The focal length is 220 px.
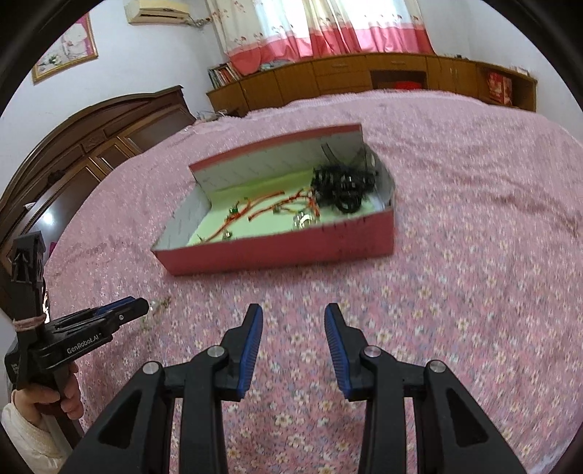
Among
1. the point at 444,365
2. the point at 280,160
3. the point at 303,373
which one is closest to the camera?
the point at 444,365

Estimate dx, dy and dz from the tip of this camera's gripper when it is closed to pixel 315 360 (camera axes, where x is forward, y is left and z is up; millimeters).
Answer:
(28, -17, -45)

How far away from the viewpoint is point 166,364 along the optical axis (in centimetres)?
18.2

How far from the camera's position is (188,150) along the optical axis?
680mm

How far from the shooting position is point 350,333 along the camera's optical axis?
90 millimetres

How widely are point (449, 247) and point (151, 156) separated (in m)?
1.066

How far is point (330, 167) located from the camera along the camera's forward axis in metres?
0.258

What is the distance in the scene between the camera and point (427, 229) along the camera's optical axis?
0.196 meters

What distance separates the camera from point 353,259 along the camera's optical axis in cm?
20.9

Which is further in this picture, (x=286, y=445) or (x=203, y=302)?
(x=203, y=302)

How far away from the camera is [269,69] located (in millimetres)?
1652

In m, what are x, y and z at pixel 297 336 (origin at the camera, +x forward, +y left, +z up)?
(0.176, -0.004, -0.068)

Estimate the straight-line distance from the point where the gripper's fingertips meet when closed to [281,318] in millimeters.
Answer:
66

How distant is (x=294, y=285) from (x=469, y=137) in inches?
16.01

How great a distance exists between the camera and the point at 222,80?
73.74 inches

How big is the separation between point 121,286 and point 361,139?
0.430 meters

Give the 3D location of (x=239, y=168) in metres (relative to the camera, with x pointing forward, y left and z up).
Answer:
(0.325, 0.083, 0.131)

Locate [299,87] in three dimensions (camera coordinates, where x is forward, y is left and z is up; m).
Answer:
(1.727, -0.069, 1.601)

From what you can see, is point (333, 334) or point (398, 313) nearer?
point (333, 334)

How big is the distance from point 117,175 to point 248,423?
1.012 metres

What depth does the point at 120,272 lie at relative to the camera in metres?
0.317

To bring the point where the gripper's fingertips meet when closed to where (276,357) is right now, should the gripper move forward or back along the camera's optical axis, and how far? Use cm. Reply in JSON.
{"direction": "forward", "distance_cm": 3.7}

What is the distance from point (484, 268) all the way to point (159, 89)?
86.72 inches

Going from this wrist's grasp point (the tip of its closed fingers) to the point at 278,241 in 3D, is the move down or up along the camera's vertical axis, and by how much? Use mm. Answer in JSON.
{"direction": "up", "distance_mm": 47}

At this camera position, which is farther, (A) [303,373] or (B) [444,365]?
(A) [303,373]

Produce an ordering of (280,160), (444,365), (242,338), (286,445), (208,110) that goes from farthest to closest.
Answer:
1. (208,110)
2. (280,160)
3. (286,445)
4. (242,338)
5. (444,365)

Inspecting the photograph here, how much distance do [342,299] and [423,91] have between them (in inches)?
51.63
